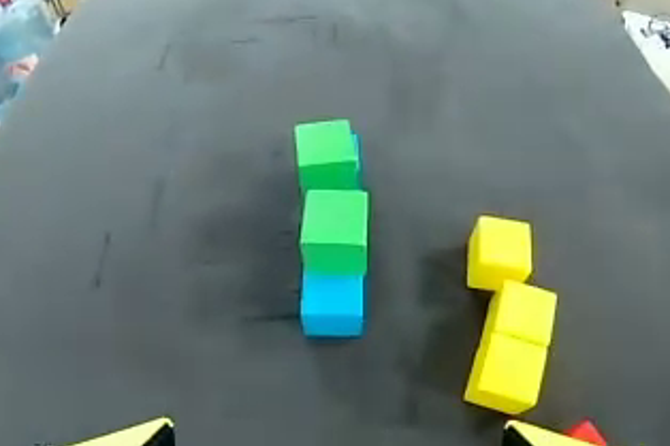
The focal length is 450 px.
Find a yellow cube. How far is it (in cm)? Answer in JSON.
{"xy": [502, 244], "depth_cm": 23.0}
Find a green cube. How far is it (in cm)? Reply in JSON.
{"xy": [338, 212], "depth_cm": 20.8}
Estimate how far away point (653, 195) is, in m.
0.283
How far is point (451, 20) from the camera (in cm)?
38.8
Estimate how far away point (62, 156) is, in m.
0.318
